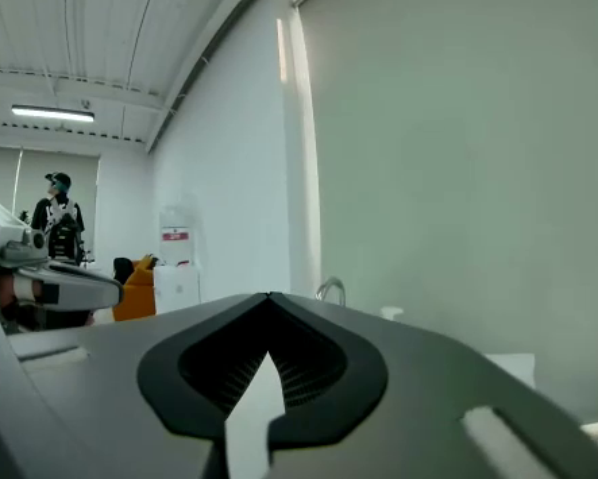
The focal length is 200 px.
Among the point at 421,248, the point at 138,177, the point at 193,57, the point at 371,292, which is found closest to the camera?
the point at 421,248

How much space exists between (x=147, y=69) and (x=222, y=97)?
1450 millimetres

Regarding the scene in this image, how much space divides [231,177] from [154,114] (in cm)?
271.4

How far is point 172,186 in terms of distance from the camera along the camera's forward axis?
2014mm

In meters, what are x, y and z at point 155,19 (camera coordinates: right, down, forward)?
(-1.170, -1.797, 0.823)

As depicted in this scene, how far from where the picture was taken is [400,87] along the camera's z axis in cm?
58.4

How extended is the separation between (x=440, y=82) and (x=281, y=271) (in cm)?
90.5

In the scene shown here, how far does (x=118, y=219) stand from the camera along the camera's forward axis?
3111 millimetres

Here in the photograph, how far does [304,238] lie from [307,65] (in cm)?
90.5

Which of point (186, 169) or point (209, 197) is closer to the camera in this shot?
point (209, 197)

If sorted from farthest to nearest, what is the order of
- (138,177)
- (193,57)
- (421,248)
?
(138,177) → (193,57) → (421,248)

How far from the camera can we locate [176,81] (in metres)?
1.523

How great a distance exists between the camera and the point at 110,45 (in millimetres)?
878

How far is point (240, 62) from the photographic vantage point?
0.955 metres

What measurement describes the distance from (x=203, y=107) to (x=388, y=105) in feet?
4.998

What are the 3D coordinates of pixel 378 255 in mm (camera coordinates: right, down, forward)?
(285, 63, 733)

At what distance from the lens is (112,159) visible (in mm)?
2894

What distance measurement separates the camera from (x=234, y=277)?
1.097 meters

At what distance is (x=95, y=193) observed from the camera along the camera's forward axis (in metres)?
2.823

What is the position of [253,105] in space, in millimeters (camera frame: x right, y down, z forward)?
(-229, -691, 895)

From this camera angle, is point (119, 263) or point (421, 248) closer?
point (421, 248)

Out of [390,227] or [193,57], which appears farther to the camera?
[193,57]

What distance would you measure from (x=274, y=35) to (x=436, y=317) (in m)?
1.429
